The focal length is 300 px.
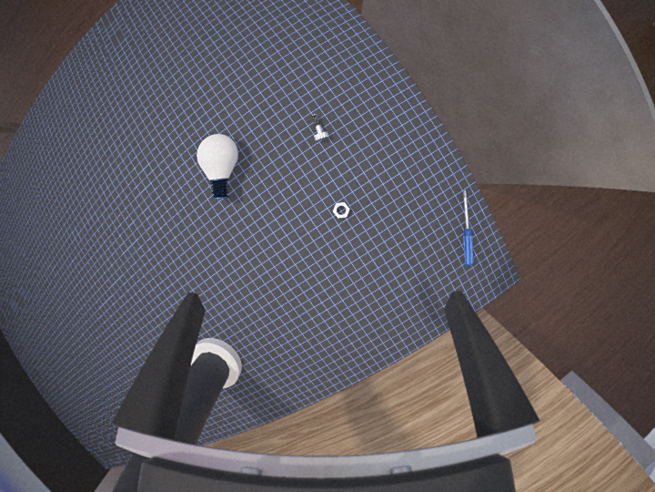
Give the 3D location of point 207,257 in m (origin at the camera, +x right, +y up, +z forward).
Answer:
(-0.177, -0.017, 0.419)

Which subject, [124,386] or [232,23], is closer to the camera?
[232,23]

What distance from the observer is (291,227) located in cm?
40.7

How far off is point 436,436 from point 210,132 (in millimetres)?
708

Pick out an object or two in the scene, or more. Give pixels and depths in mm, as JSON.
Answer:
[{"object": "screwdriver", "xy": [468, 237], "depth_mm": 388}, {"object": "bulb", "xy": [217, 162], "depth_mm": 344}, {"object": "nut", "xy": [341, 215], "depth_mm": 391}, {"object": "bolt", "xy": [318, 129], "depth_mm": 367}]

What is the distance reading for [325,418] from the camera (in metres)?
0.801

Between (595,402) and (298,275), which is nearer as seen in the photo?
(298,275)

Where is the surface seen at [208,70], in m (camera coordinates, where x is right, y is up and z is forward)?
(-0.175, 0.258, 0.365)

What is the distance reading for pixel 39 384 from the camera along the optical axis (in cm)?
51.9

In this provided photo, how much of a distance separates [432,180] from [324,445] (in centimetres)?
71.4

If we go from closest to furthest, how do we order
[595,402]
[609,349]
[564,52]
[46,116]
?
[564,52]
[46,116]
[595,402]
[609,349]

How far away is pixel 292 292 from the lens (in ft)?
1.393

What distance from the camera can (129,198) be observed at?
0.406 meters

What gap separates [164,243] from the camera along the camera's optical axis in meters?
0.418

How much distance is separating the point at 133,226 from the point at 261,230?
22.3 centimetres

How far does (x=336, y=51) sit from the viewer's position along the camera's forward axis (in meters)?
0.357

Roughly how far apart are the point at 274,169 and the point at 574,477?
66.1 centimetres

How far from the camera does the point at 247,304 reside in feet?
1.415
